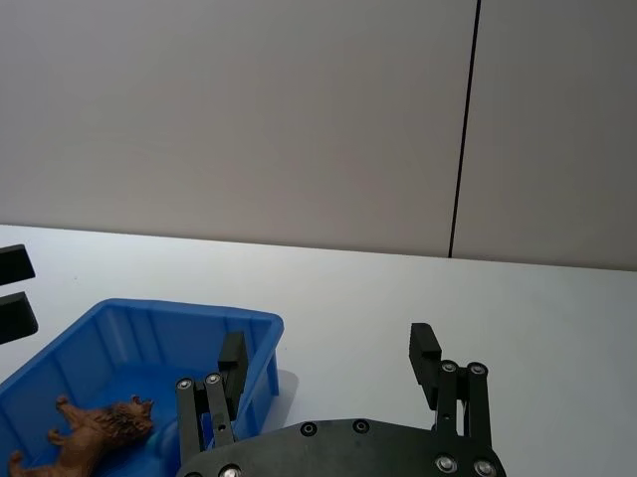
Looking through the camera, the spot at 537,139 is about 451 millimeters away.
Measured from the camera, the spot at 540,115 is 440 millimeters away.
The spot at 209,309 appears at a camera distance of 339 millimeters.
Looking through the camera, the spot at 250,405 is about 277 millimeters away.
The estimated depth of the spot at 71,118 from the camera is 585 millimeters.
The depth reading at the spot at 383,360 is 374 millimeters.
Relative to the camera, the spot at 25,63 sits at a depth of 561 millimeters.
